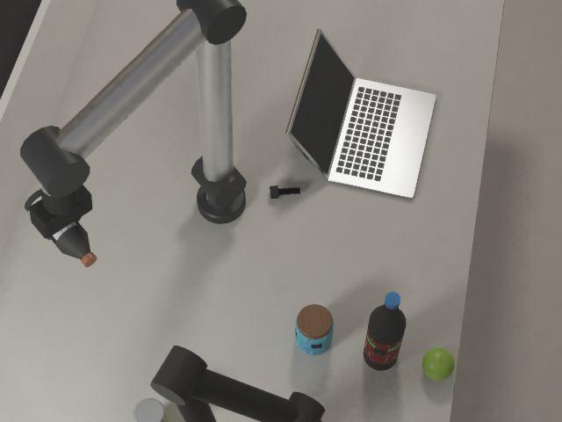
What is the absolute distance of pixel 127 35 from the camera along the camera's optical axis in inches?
104.30

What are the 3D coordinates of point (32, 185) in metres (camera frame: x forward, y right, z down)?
(2.426, -0.604, -0.061)

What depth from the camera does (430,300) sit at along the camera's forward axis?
7.459 ft

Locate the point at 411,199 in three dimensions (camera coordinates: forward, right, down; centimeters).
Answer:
(239.3, 31.2, -2.8)

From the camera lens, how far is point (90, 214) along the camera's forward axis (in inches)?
93.99

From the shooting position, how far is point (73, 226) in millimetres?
2011

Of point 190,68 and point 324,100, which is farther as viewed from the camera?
point 190,68

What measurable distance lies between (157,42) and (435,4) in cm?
114.3

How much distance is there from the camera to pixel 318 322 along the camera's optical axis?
7.004 ft

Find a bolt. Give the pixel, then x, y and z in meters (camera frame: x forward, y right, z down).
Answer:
[287,191], at (2.389, 0.016, -0.047)

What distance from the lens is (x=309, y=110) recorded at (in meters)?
2.37

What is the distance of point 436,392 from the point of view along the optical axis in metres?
2.17

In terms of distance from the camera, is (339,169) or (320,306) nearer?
(320,306)

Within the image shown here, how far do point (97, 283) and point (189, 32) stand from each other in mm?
759

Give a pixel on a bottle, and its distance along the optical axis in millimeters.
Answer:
(385, 334), 2023 millimeters

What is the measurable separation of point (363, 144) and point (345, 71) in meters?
0.20

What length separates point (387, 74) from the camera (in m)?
2.58

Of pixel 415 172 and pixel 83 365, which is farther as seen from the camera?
pixel 415 172

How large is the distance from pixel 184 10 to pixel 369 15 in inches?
39.07
